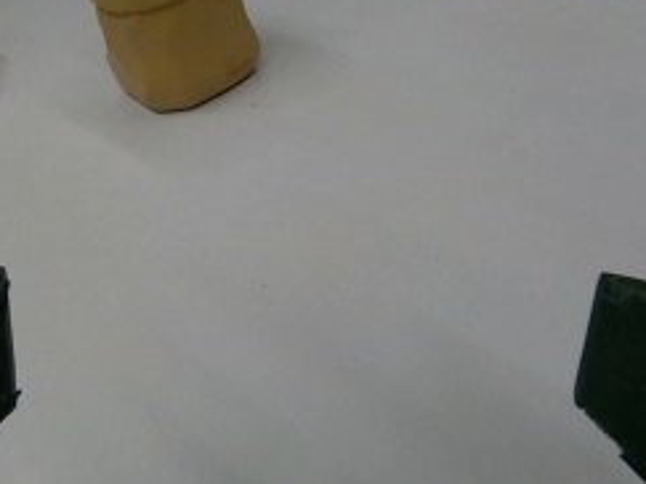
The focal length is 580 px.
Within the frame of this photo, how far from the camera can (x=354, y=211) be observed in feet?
0.792

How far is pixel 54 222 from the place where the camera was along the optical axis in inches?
9.94

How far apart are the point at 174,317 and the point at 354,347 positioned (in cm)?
6.7

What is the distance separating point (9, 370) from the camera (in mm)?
82

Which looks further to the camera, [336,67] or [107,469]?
[336,67]

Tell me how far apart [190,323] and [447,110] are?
0.161 meters

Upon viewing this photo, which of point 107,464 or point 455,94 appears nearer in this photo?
point 107,464

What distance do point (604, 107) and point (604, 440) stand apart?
163 millimetres

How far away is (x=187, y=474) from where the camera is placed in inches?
6.61

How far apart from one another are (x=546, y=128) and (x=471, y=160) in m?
0.039

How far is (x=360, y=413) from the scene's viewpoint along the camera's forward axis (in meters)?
0.179

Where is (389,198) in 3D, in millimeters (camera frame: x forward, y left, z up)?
(246, -27, 18)

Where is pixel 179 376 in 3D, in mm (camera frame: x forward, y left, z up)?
(192, 49, -46)

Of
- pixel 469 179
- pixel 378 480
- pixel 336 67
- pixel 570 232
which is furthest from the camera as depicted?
pixel 336 67

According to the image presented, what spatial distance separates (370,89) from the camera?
0.306m

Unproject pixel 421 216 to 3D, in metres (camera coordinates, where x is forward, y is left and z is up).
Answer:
(0.237, -0.038, 0.010)

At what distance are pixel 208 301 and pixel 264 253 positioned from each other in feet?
0.099

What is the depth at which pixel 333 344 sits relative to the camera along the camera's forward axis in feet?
0.648

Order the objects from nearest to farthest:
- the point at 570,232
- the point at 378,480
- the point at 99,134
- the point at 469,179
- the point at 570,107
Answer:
the point at 378,480 < the point at 570,232 < the point at 469,179 < the point at 570,107 < the point at 99,134

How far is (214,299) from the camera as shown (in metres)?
0.214

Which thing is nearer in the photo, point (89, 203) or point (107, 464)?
point (107, 464)

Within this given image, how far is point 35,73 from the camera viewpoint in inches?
14.12

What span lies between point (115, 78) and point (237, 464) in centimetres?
26.0
